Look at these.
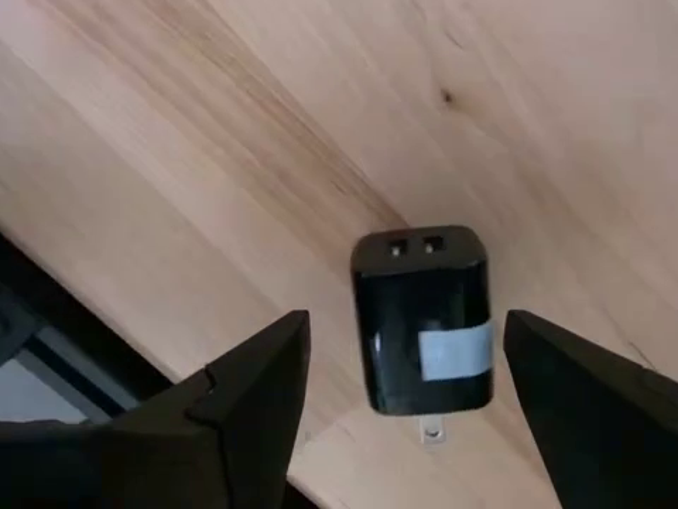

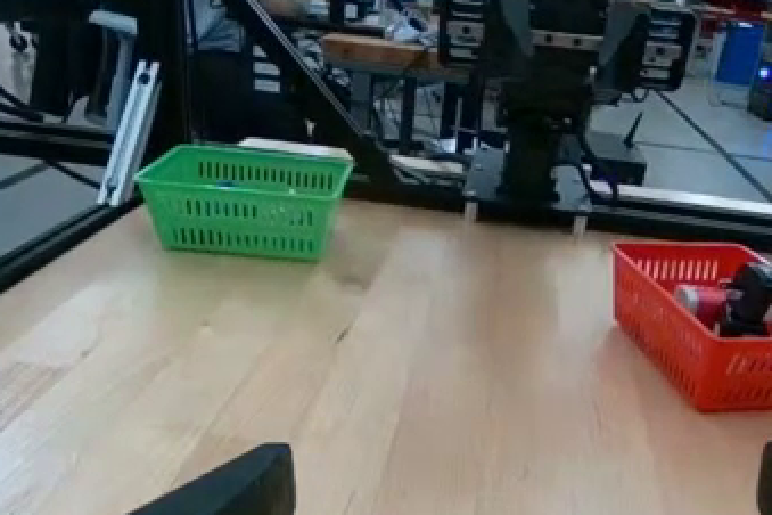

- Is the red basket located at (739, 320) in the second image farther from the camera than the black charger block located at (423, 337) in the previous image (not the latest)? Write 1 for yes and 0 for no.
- 1
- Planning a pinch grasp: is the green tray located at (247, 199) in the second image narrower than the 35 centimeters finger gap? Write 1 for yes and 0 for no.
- 1
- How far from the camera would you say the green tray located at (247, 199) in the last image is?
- 55.6 centimeters
